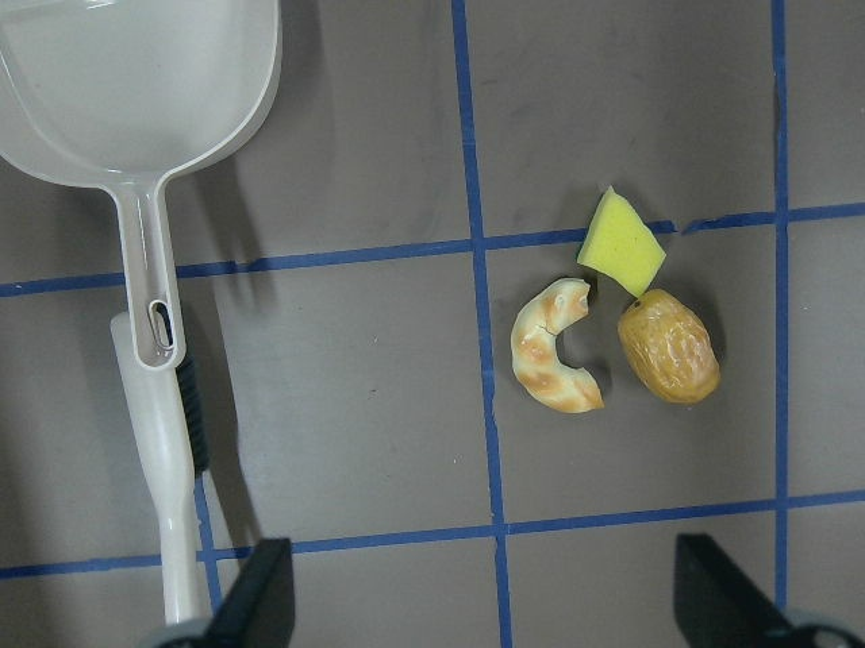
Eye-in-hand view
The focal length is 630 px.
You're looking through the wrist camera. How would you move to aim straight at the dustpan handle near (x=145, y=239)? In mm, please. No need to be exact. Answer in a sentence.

Lining up the fingers on the dustpan handle near (x=145, y=239) means moving them 206 millimeters to the left and 88 millimeters up.

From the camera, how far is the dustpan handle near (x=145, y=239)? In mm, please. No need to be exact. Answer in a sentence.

The camera sees the dustpan handle near (x=145, y=239) at a depth of 415 millimeters.

